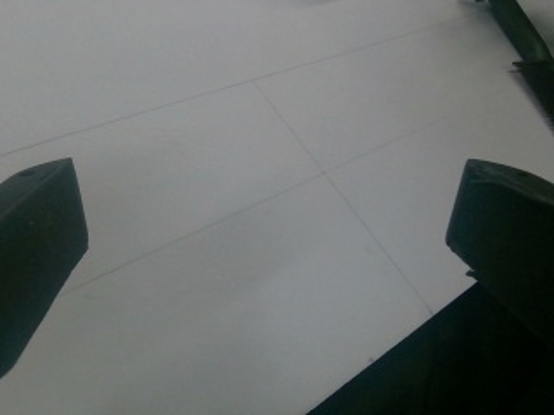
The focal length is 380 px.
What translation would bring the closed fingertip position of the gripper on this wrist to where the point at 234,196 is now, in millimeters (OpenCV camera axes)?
(-21, -2, 121)

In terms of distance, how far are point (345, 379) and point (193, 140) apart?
165 millimetres

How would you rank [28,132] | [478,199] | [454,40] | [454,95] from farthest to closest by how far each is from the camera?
[454,40]
[454,95]
[28,132]
[478,199]

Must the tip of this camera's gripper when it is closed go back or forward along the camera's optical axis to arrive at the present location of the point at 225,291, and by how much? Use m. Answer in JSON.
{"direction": "forward", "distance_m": 0.091}

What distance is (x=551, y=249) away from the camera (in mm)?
68

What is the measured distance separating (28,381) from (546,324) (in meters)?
0.186

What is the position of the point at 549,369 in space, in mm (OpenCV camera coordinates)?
(155, 93, 229)

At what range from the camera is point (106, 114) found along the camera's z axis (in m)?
0.234

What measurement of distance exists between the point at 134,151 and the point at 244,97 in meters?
0.092

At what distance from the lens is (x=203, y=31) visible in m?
0.297

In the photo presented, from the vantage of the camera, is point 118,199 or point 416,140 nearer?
point 118,199

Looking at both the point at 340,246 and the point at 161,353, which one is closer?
the point at 161,353

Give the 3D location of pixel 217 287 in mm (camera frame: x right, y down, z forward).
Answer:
(-32, 43, 198)

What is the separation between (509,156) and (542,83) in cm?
11.5

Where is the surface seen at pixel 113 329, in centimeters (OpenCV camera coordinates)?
(-7.9, 5.9, 17.4)

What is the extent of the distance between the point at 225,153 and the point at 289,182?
0.046 m

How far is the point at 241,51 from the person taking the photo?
0.297 m

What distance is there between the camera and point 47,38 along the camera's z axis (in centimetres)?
25.2

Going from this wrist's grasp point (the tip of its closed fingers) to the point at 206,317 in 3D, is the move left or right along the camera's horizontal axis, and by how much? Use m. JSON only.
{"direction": "left", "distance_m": 0.031}

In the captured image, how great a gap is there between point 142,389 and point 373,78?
28.2cm

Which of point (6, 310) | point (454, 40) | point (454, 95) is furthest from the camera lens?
point (454, 40)

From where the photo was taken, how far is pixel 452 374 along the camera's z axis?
0.211 m

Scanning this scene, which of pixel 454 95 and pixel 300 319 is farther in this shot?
pixel 454 95

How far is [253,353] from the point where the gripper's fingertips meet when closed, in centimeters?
11.1

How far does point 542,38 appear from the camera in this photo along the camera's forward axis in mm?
390

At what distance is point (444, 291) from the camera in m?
0.236

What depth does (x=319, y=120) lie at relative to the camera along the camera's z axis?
28.0cm
